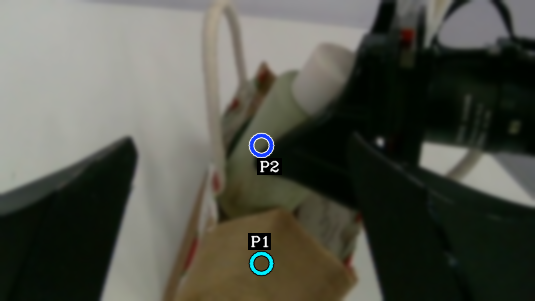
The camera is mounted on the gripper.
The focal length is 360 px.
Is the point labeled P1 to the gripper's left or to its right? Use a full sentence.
Measured against the claw, the point labeled P1 lies right.
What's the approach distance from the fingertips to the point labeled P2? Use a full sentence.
The approach depth from the fingertips to the point labeled P2 is about 59 mm.
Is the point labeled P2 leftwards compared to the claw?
No
